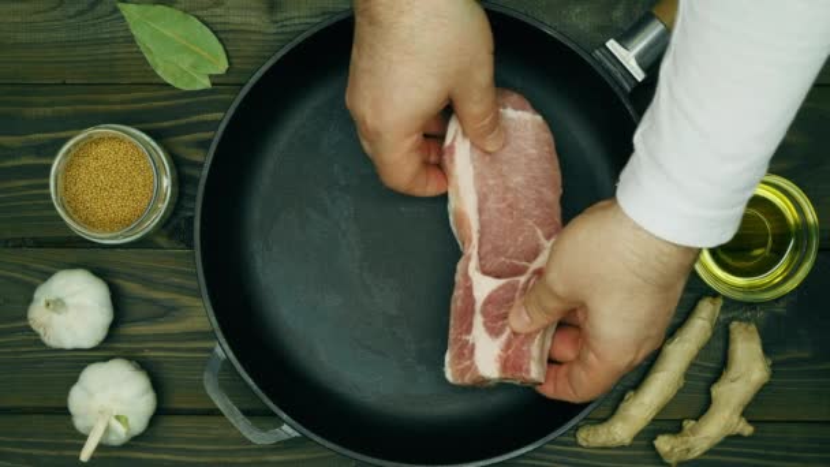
> How wide should I open the fingers to get around the ginger root located at (655,381)? Roughly is fine.
0.02 m
> I'm curious how long the raw pork steak located at (500,243) is. Roughly is fine.
0.19 m
> Is the breadth of the raw pork steak located at (500,243) smaller than 0.03 m? True or false?
false
> 0.03 m of clearance, enough for the mustard seed in jar located at (108,183)? True or false?
false
> Next: overall length of the ginger root located at (655,381). Roughly is fine.
0.13 m
> I need the length of the glass jar located at (766,246). Roughly is fine.
0.09 m
> distance camera the mustard seed in jar located at (108,183)
Roughly is fine.
0.71 m
> What's the depth of the ginger root located at (655,381) in this frame? Roughly is fine.
0.70 m
